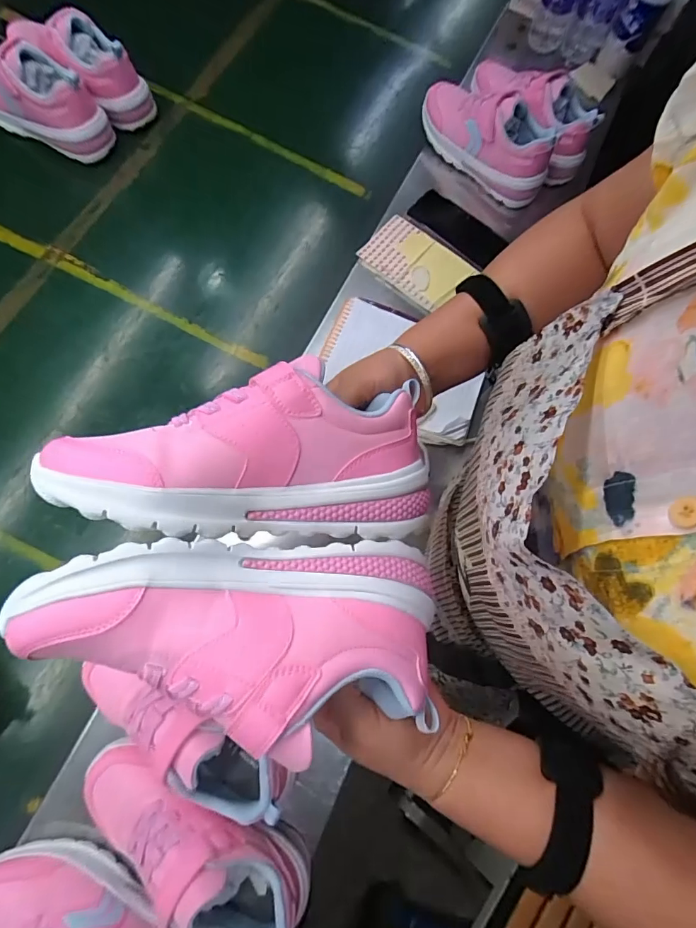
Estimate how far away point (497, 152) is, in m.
0.642
